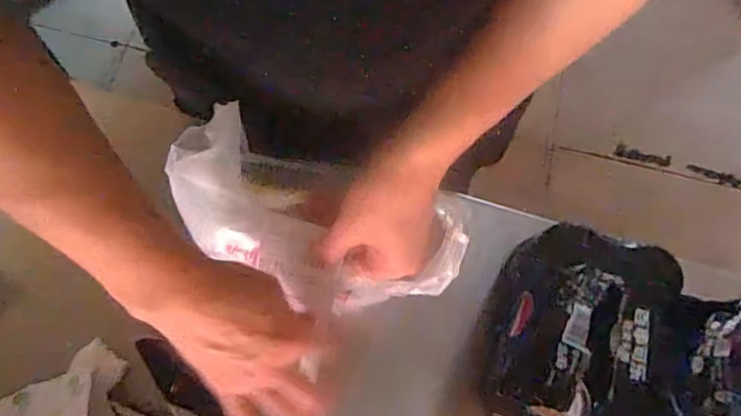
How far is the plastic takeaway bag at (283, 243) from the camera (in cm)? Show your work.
Endpoints: (166, 158), (453, 282)
True size ≈ 26.9 cm
Apparent size = √((453 - 166)² + (282 - 158)²) = 313 px
Focal length ≈ 570 px
Distance from the camera = focal length × true size / apparent size = 570 × 26.9 / 313 = 49.0 cm
